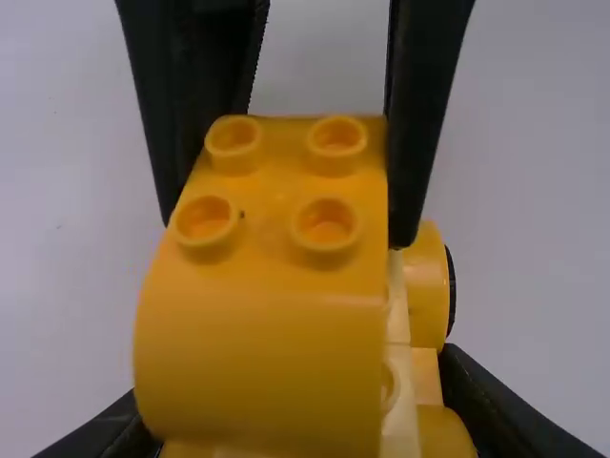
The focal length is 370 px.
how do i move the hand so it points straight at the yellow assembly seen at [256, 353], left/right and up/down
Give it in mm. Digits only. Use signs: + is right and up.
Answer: -7, 39
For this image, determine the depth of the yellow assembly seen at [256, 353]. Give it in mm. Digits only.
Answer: 46
